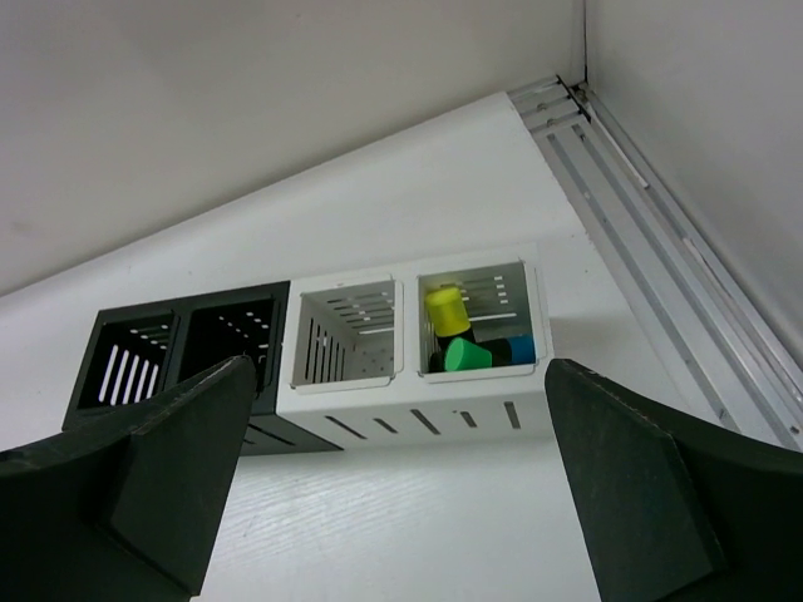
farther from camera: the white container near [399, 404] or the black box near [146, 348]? Looks like the black box.
